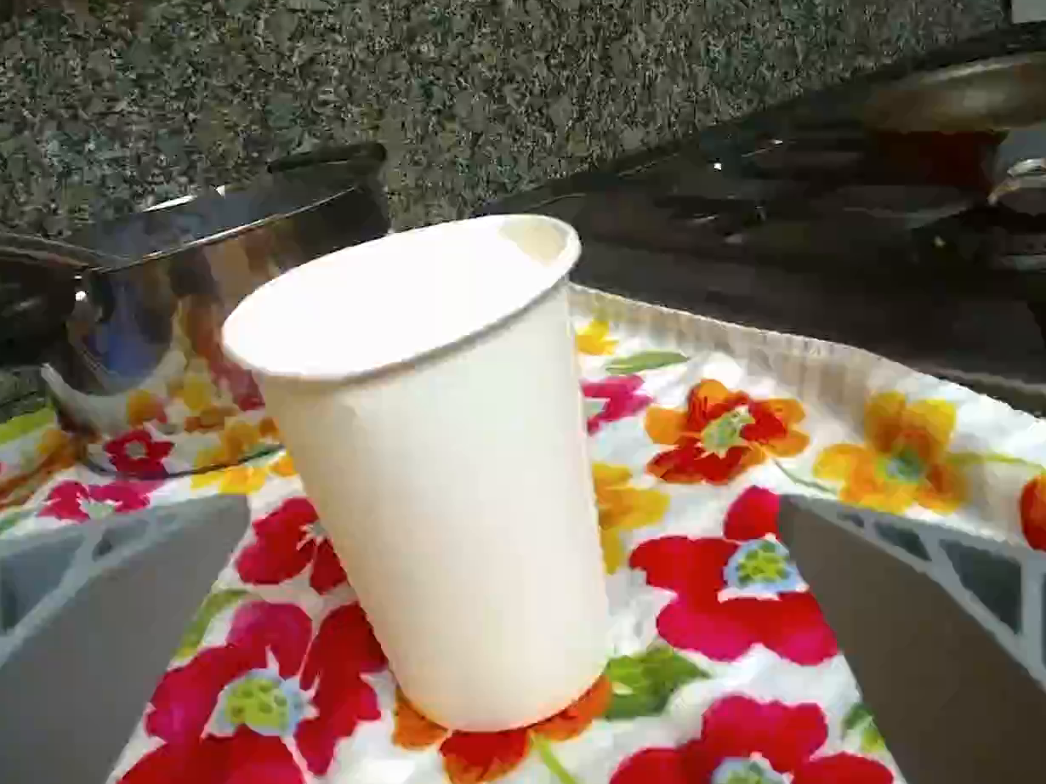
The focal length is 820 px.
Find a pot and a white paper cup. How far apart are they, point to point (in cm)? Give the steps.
Pot: at (121, 307), depth ≈ 33.3 cm
White paper cup: at (415, 365), depth ≈ 14.9 cm
Difference across the image ≈ 14.4 cm
Depth difference = 33.3 - 14.9 = 18.4 cm
Total distance = √(difference across the image² + depth difference²) = √(14.4² + 18.4²) = 23.4 cm
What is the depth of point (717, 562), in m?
0.231
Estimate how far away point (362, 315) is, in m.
0.211
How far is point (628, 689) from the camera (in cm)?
19.5
